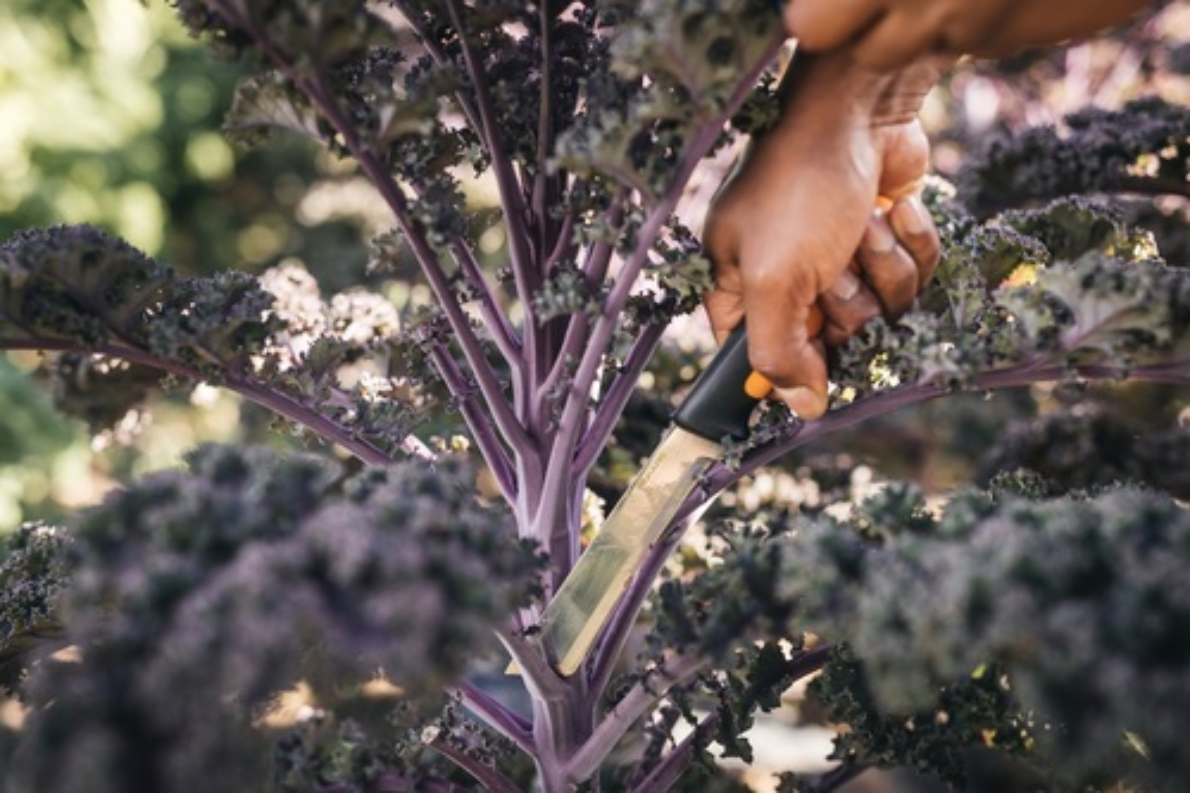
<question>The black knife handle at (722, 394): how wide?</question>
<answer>3 cm.</answer>
